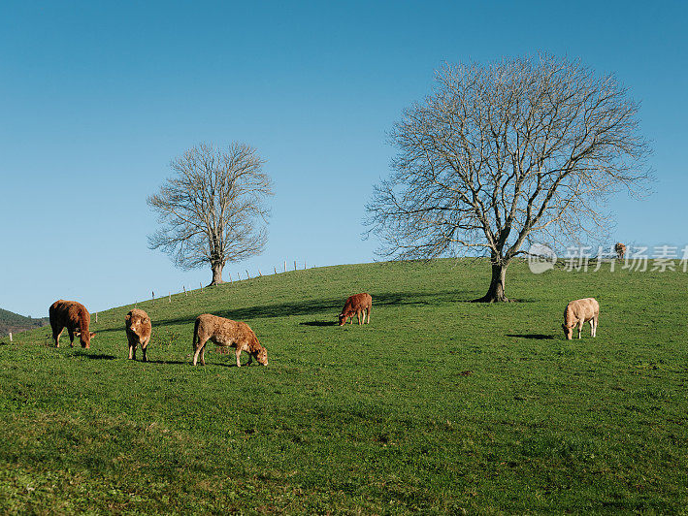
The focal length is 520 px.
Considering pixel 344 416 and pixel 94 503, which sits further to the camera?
pixel 344 416

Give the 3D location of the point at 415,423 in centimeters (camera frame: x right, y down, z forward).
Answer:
(199, 458, 1448)

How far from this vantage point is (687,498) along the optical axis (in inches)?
422

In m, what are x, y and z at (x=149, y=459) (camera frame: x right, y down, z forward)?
(-4.09, 4.25, 11.15)

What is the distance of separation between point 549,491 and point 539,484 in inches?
11.8

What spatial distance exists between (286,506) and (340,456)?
101 inches

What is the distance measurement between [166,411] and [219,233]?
54578 millimetres

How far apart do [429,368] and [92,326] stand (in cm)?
3416

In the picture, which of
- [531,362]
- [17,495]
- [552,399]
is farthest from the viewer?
[531,362]

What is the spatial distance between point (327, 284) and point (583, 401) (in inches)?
1619

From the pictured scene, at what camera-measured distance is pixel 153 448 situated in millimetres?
11576

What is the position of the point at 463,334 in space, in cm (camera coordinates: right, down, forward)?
(655, 418, 2860)

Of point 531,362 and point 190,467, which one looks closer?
point 190,467

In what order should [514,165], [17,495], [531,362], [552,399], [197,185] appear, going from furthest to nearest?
[197,185]
[514,165]
[531,362]
[552,399]
[17,495]

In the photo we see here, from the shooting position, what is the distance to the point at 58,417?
12.6 m

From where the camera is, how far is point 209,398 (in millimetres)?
15495

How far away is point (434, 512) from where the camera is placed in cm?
1007

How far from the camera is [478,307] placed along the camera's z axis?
37.1 metres

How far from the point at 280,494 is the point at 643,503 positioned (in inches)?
288

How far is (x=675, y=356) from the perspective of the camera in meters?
22.9

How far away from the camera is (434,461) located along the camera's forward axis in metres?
12.3

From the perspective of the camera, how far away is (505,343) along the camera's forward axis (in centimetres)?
2562
